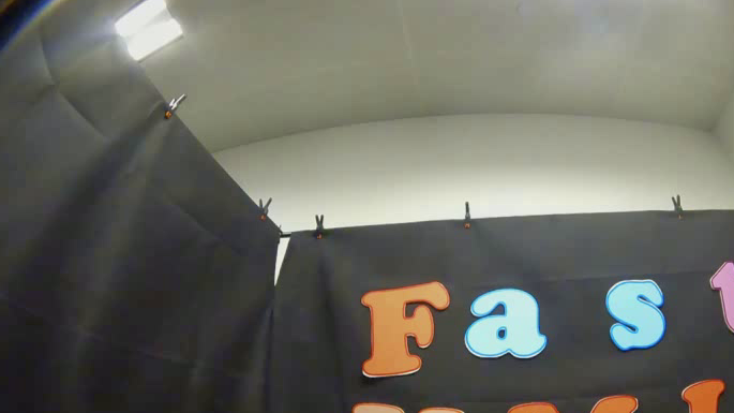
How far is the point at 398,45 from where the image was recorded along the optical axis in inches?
79.78

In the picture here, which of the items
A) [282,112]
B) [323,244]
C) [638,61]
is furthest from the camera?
[282,112]

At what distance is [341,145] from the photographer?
2548 millimetres

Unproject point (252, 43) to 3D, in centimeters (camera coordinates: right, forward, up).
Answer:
(-86.6, 206.3, 133.6)

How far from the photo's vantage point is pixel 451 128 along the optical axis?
91.21 inches

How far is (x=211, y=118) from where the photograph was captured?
106.55 inches

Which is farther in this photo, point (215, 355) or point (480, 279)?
point (480, 279)

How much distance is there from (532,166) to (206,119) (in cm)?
264.3

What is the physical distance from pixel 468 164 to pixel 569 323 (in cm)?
146.8

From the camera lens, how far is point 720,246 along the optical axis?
2.028 feet

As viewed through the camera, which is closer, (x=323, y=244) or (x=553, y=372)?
(x=553, y=372)

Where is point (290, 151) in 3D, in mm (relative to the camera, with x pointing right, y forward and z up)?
(-628, 2712, 517)

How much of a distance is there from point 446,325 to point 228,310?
23.00 inches

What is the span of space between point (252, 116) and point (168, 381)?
100.05 inches

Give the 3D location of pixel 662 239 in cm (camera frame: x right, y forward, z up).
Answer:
(86.6, 72.5, -6.7)

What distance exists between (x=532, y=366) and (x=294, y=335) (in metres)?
0.673

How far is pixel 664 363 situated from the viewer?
0.508 meters

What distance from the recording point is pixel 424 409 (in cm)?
68.4

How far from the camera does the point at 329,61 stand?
86.39 inches

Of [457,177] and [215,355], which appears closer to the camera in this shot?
[215,355]

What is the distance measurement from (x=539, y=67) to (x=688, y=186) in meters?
1.302

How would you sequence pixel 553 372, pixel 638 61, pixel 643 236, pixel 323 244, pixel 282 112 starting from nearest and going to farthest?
1. pixel 553 372
2. pixel 643 236
3. pixel 323 244
4. pixel 638 61
5. pixel 282 112

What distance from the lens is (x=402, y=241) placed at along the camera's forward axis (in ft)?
3.463
